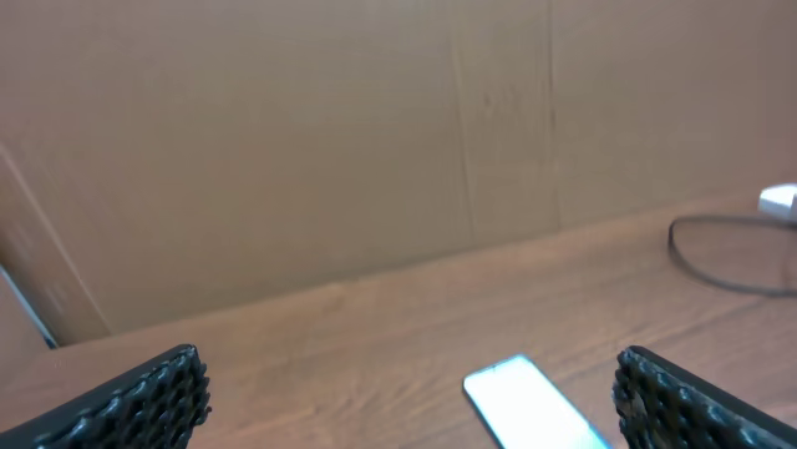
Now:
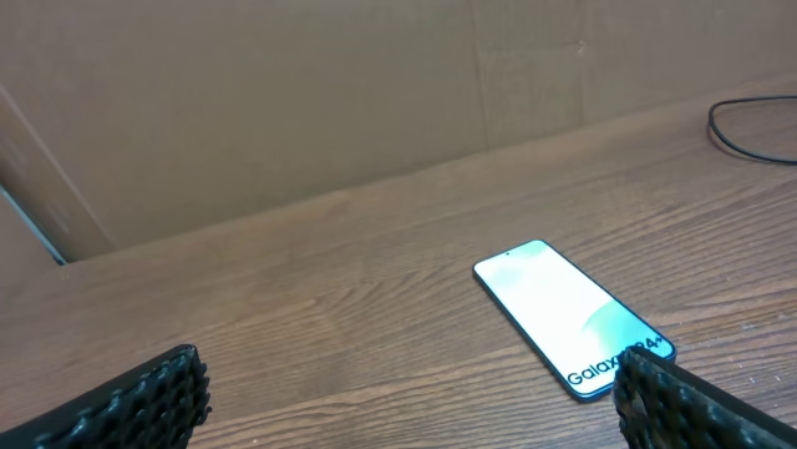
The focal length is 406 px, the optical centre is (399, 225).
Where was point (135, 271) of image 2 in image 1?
[132, 361]
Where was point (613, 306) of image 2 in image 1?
[589, 435]
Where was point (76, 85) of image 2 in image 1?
[94, 180]
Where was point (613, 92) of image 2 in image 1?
[586, 202]
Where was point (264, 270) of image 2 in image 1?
[263, 369]
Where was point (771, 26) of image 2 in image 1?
[716, 152]
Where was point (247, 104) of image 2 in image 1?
[253, 202]
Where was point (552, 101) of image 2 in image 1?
[532, 208]
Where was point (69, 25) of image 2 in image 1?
[96, 131]
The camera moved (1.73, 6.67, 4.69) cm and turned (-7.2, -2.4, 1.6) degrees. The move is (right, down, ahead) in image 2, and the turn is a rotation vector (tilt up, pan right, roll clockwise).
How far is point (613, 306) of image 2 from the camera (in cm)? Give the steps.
Same point in image 1: (589, 435)
Lens distortion: small
Without the rotation = (589, 435) rotated by (7.2, 2.4, -1.6) degrees = (604, 372)
Disparity in y = 372 − 306 = 66 px
Pixels from centre = 372 − 225 = 147 px
Depth = (focal length × move down − pixels from centre × move ahead) ÷ disparity = (406 × 6.67 − 147 × 4.69) ÷ 66 = (2708.02 − 689.43) ÷ 66 = 2018.59 ÷ 66 = 30.6 cm
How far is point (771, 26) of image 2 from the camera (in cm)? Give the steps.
Same point in image 1: (716, 152)
Lens distortion: small
Without the rotation = (716, 152) rotated by (7.2, 2.4, -1.6) degrees = (753, 84)
Disparity in y = 84 − 26 = 58 px
Pixels from centre = 84 − 225 = -141 px
Depth = (focal length × move down − pixels from centre × move ahead) ÷ disparity = (406 × 6.67 − (-141) × 4.69) ÷ 58 = (2708.02 − (-661.29)) ÷ 58 = 3369.31 ÷ 58 = 58.1 cm
